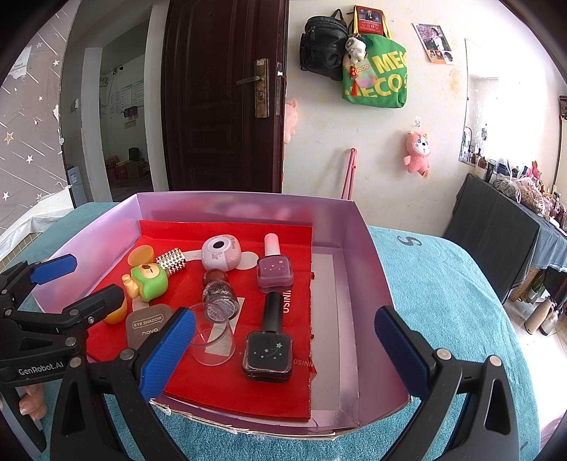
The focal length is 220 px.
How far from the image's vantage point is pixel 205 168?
40.79 inches

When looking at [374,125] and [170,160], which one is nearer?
[374,125]

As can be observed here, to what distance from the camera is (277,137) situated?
2.612ft

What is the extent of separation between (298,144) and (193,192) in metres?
0.975

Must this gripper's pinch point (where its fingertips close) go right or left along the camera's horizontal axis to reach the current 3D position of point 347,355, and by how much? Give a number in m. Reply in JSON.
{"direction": "right", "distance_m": 0.049}

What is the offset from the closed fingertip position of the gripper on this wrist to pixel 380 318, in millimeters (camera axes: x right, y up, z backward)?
(47, 0, 32)

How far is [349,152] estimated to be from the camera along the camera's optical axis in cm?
105.4

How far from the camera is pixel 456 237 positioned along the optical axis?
3.407 feet

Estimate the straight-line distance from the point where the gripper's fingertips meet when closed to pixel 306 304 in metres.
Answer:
0.070

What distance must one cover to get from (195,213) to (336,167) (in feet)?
3.333

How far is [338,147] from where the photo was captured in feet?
3.446

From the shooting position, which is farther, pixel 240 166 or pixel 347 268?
pixel 240 166

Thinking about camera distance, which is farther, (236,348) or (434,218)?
(434,218)

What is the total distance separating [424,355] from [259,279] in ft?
0.527

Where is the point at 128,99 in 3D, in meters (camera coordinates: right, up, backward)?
(-3.088, 2.920, -2.709)

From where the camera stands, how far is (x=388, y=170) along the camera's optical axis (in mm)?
1058

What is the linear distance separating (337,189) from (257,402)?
1190 millimetres

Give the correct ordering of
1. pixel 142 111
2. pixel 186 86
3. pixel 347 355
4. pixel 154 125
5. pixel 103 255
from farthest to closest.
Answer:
pixel 142 111, pixel 154 125, pixel 186 86, pixel 103 255, pixel 347 355

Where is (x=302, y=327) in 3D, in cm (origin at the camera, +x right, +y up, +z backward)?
(1.5, -6.8, -17.4)

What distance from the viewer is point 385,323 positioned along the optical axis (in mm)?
91

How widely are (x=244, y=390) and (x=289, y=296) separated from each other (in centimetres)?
9.9

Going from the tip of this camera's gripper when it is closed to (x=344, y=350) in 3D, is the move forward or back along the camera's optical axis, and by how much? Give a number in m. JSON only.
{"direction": "forward", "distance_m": 0.027}

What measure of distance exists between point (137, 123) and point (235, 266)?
4.612 metres

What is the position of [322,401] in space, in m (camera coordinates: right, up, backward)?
(0.026, -0.107, -0.121)

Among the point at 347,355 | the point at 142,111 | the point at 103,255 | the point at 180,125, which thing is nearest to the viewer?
the point at 347,355

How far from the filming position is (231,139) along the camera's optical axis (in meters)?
0.872

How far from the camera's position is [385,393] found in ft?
0.306
